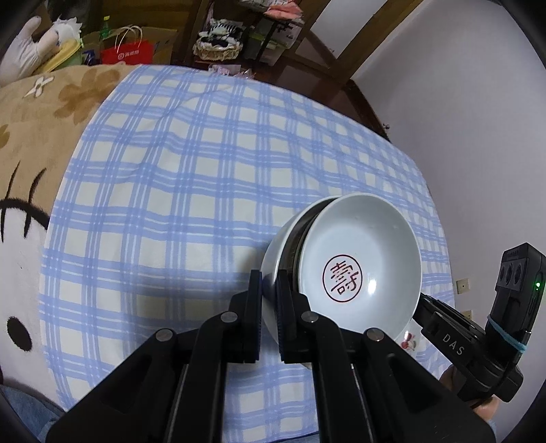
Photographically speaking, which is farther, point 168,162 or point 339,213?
point 168,162

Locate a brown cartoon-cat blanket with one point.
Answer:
[24, 170]

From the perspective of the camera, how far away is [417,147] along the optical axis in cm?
117.4

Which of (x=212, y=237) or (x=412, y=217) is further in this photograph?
(x=412, y=217)

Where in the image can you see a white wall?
(461, 102)

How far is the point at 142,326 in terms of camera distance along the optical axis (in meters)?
0.156

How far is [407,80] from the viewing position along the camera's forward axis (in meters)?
1.145

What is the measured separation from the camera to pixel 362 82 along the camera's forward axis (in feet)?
5.333

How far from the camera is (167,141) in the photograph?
23.6 cm

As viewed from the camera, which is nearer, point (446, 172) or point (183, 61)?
point (183, 61)

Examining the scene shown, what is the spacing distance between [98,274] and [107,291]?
0.020 meters

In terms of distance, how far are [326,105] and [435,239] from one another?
1.338 meters

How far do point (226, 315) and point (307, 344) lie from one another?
0.034 m

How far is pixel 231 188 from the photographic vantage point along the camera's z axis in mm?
251

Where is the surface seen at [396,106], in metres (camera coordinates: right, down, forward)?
(1.034, -0.948, 1.309)

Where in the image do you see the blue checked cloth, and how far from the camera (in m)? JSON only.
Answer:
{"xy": [191, 191], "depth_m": 0.229}

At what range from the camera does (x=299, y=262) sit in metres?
0.115

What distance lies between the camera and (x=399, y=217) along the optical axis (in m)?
0.146

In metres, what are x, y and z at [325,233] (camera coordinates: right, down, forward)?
(0.043, 0.009, 0.159)

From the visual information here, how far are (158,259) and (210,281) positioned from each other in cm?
5.7
